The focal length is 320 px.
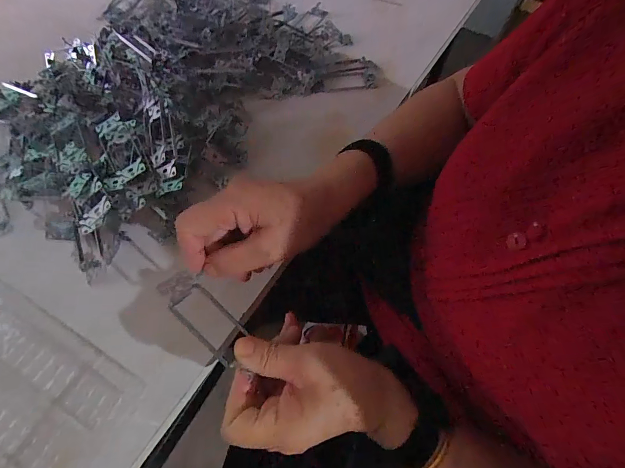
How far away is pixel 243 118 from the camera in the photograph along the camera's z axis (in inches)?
17.81

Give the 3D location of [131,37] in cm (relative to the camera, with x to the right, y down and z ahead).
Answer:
(-27.5, -29.8, 47.1)

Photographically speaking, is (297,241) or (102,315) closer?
(297,241)

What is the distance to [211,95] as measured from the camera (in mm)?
465

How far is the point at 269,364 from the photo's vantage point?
252 mm

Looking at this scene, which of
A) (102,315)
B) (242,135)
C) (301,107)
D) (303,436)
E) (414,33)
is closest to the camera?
(303,436)

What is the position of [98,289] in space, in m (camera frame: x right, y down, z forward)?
(-0.244, 0.062, 0.370)

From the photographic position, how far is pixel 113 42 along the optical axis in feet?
1.626

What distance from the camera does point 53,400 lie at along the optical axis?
0.319 meters

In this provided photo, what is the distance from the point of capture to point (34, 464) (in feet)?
0.973

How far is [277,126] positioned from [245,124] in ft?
0.154

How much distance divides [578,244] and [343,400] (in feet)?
0.811

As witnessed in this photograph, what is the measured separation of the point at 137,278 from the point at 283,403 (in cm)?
23.9

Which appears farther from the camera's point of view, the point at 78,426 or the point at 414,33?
the point at 414,33

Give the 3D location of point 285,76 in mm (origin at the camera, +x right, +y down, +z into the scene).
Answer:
(-42, -247, 487)

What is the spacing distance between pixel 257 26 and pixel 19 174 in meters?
0.390

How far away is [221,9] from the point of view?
56.9 cm

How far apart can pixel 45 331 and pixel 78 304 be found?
36 mm

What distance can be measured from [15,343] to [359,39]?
2.103 ft

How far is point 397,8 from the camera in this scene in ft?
1.923

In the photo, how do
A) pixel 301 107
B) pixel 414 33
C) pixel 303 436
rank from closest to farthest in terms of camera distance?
pixel 303 436 → pixel 301 107 → pixel 414 33

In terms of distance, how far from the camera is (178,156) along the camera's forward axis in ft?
1.303

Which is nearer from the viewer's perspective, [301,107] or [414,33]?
[301,107]
